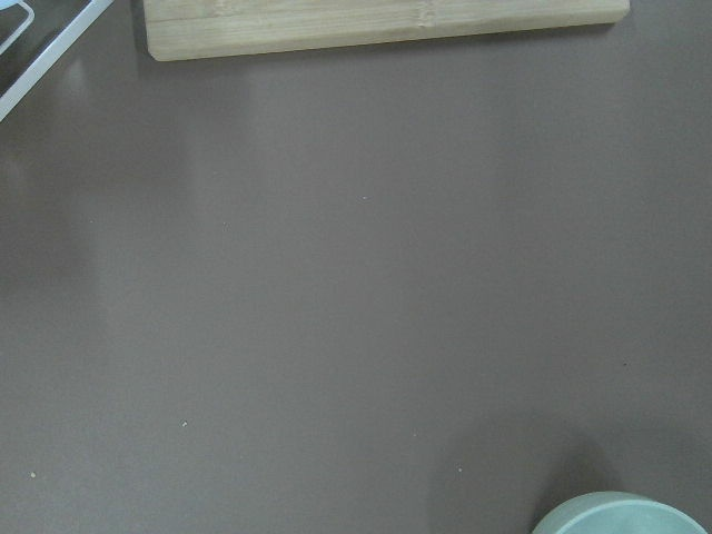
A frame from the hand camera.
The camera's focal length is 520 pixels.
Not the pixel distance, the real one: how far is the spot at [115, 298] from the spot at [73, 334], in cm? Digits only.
4

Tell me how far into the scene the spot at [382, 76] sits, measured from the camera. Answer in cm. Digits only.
36

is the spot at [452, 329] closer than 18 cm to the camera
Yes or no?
No

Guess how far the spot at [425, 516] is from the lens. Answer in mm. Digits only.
366

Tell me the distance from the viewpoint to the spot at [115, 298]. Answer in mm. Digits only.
354

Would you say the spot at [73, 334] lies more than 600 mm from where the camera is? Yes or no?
No

